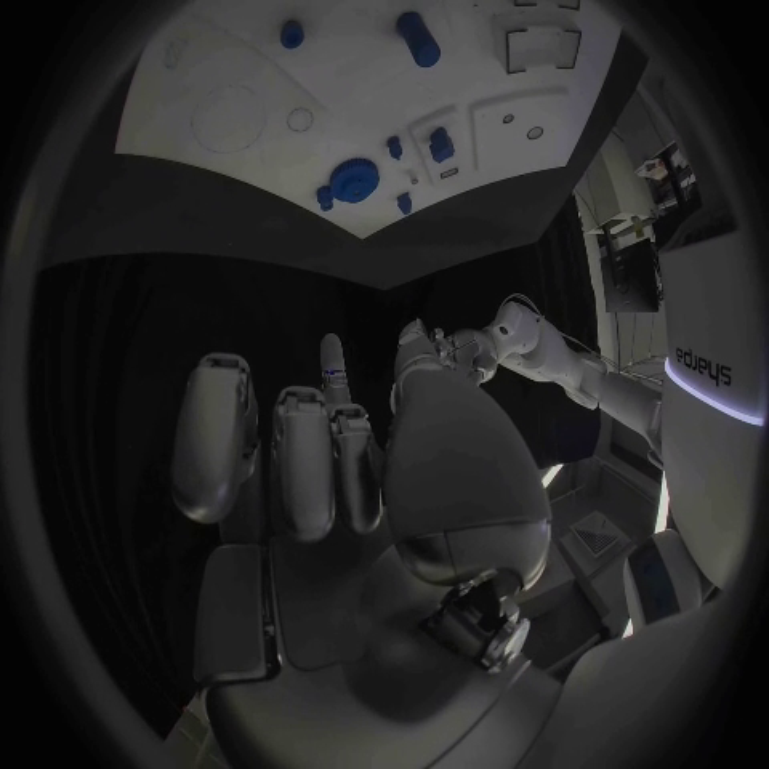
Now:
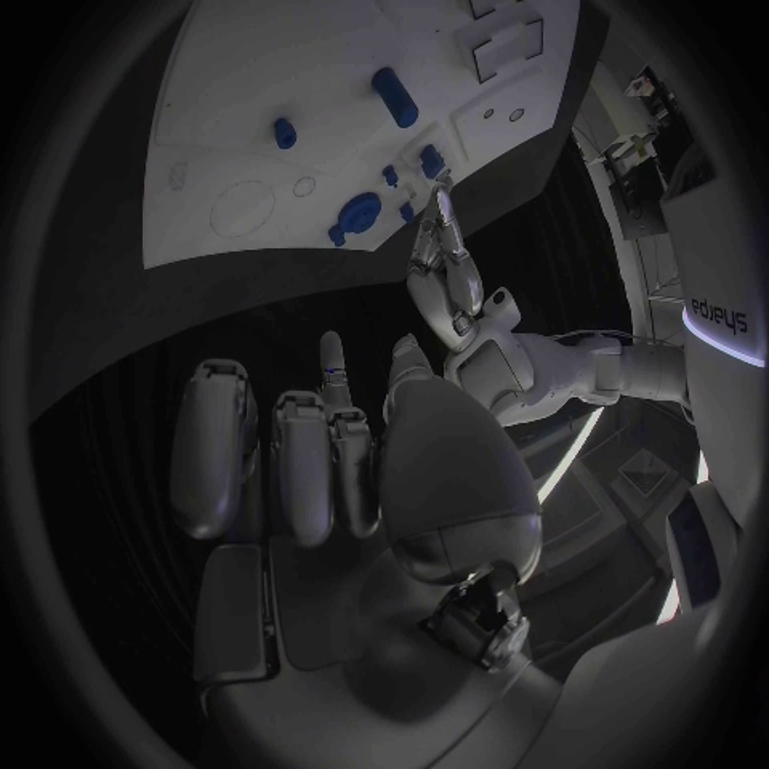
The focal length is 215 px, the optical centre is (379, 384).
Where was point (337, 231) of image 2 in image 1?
[326, 193]
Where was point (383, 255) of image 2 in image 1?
[369, 250]
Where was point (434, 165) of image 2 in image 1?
[444, 148]
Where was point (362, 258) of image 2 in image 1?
[349, 243]
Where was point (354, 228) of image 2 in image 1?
[346, 195]
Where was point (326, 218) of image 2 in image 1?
[316, 172]
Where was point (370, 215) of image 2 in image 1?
[366, 185]
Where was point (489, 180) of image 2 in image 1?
[493, 202]
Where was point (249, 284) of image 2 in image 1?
[221, 222]
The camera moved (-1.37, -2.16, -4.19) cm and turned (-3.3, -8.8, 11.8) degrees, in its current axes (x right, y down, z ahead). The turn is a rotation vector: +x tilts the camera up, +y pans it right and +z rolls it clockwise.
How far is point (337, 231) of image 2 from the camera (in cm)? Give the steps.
In image 1: (326, 193)
Lens distortion: too large to triangulate
Depth ≈ 26.3 cm
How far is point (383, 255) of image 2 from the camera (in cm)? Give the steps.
In image 1: (369, 250)
Lens distortion: too large to triangulate
Depth ≈ 47.6 cm
